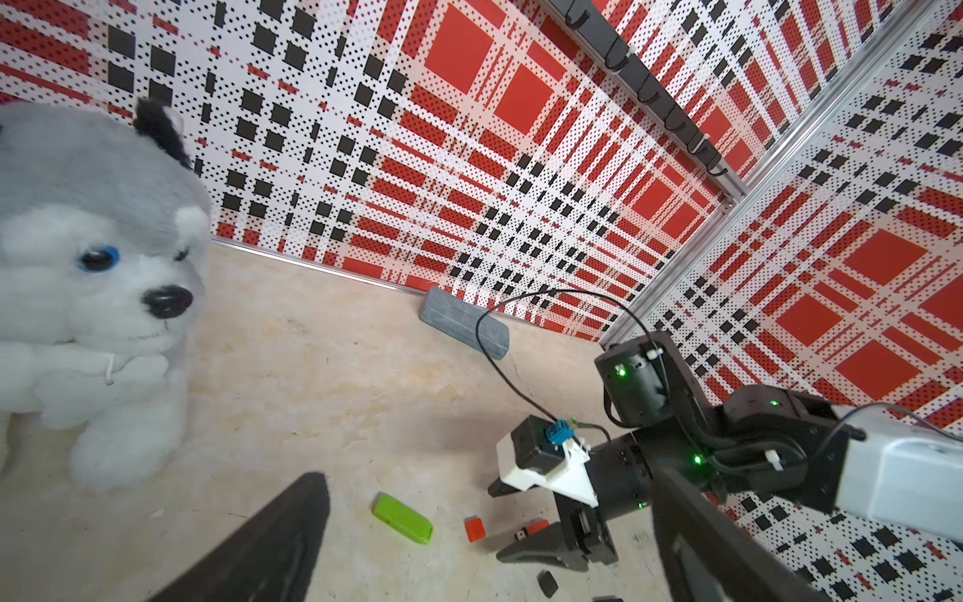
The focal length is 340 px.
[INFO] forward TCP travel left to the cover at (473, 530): 6 inches
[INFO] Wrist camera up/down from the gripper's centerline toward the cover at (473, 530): down
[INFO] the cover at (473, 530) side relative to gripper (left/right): left
